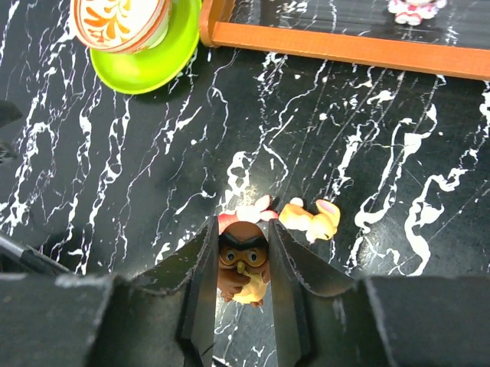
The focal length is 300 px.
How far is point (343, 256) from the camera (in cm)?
26.5
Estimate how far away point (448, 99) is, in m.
0.249
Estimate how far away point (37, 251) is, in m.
0.380
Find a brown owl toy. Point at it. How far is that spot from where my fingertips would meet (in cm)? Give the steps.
Where the fingertips would meet: pixel (244, 225), depth ≈ 14.9 cm
Brown owl toy: pixel (243, 273), depth ≈ 13.8 cm
Ahead = object depth − fingertip depth = 13.8 − 14.9 = -1.1 cm
Right of the fingertips ≈ 0.0 cm
Down from the fingertips ≈ 2.1 cm
Distance = √(ahead² + right² + down²) = √((-1.1)² + 0.0² + 2.1²) = 2.4 cm
